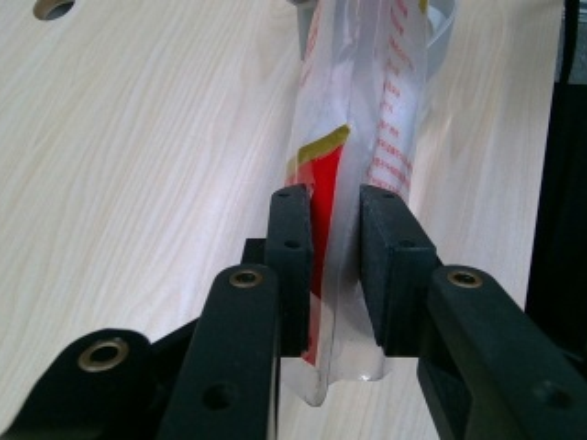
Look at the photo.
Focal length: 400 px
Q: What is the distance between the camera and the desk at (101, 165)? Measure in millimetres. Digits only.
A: 355
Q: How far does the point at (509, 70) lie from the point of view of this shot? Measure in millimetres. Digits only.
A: 332
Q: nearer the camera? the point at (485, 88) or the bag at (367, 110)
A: bag at (367, 110)
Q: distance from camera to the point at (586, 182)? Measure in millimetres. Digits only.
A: 362
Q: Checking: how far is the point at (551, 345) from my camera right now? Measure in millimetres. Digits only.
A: 57
